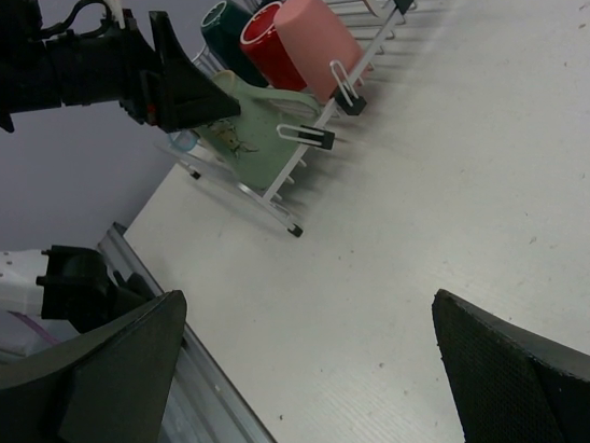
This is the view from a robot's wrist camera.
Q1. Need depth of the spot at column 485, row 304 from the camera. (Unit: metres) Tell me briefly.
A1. Depth: 0.329 meters.

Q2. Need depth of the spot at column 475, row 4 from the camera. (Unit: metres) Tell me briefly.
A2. Depth: 0.508 meters.

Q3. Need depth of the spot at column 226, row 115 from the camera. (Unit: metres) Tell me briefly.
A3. Depth: 0.432 meters.

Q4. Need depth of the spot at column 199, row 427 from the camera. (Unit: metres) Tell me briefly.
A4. Depth: 0.442 meters.

